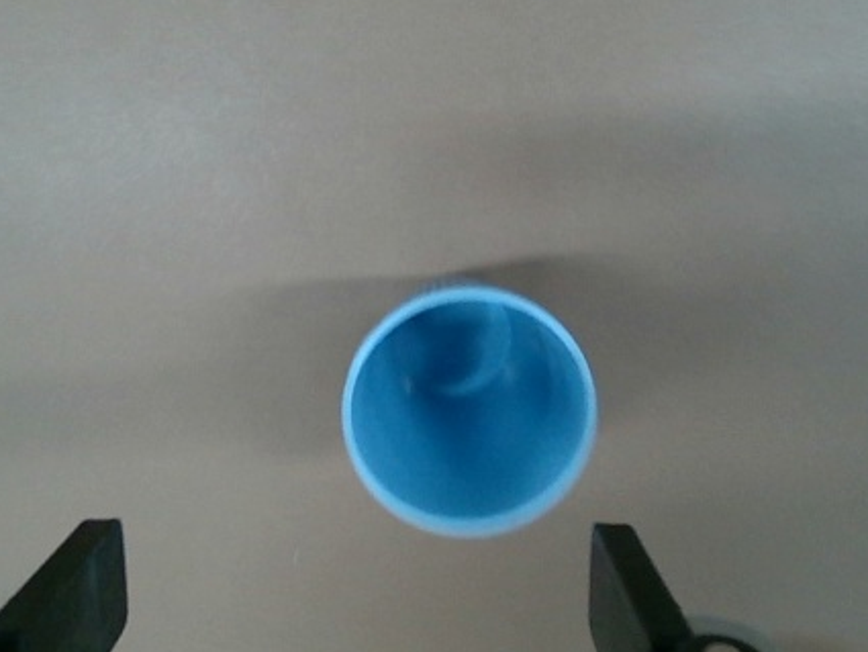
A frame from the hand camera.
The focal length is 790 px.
Question: the cup less than 40 cm from the end effector fingertips
True or false?
Answer: True.

